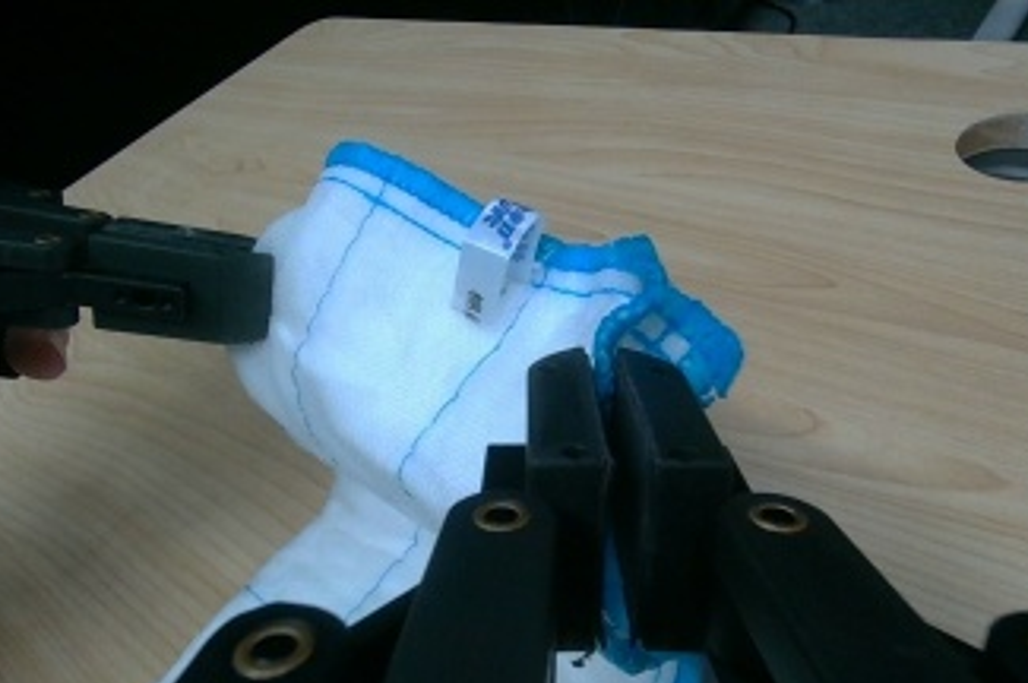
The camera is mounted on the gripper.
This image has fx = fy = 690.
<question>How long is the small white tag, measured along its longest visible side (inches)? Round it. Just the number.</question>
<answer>1</answer>
